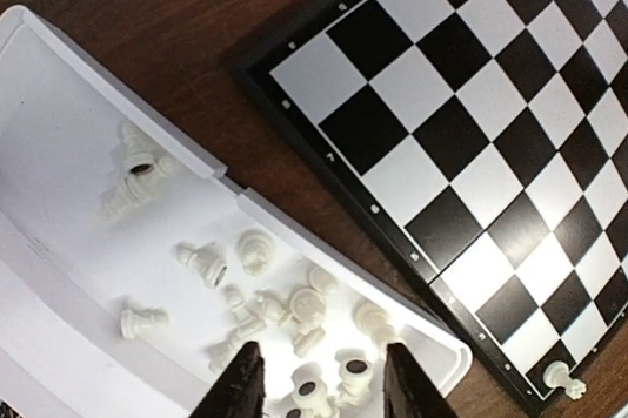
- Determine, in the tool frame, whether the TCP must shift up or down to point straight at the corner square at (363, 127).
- Up
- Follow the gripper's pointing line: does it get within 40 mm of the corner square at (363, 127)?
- Yes
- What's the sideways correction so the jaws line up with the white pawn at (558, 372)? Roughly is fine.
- Right by 142 mm
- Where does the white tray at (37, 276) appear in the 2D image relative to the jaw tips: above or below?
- Above
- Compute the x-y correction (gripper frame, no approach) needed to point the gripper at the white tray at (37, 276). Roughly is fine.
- Left by 145 mm; down by 34 mm
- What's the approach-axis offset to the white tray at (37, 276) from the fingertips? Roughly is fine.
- 55 mm
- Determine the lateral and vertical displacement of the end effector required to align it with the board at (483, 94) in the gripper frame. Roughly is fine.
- Right by 81 mm; up by 37 mm
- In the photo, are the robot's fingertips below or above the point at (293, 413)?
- Above
